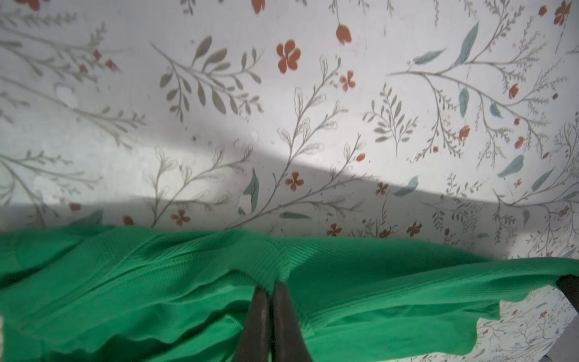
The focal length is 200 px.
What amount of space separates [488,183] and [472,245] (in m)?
0.07

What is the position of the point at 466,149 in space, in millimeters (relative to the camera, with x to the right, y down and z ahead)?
(179, -26, 187)

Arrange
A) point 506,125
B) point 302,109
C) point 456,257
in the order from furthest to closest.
point 456,257 > point 506,125 > point 302,109

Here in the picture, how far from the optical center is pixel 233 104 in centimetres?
12.9

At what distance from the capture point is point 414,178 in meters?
0.18

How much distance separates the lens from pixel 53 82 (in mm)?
106

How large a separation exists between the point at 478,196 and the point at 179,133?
291 millimetres

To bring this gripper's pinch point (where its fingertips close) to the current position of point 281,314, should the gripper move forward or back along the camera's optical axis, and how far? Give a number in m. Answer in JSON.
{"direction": "back", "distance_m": 0.023}

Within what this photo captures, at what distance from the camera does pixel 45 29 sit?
0.10 metres

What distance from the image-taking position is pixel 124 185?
130 millimetres

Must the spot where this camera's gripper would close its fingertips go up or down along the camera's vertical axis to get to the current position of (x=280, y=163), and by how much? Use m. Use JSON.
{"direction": "up", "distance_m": 0.062}

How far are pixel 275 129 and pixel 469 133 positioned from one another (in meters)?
0.18

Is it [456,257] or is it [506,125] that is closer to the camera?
[506,125]

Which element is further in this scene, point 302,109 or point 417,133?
point 417,133

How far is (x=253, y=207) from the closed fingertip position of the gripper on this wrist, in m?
0.07

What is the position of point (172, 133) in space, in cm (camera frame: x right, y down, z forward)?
(-6.2, -2.7, 12.6)

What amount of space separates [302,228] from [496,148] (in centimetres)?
20.5

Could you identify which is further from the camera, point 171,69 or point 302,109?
point 302,109

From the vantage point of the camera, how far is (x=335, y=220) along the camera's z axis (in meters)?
0.18

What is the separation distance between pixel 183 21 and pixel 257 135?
71mm

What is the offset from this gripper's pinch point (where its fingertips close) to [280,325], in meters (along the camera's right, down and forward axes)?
(0.004, -0.006, -0.027)

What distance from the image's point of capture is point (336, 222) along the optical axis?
179 mm

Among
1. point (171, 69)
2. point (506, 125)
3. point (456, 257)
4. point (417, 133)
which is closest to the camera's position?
point (171, 69)

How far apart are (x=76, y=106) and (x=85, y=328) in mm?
144

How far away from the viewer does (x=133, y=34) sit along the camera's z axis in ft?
0.35

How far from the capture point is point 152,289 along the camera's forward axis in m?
0.14

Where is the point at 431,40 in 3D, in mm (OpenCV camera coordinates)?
(115, -93, 145)
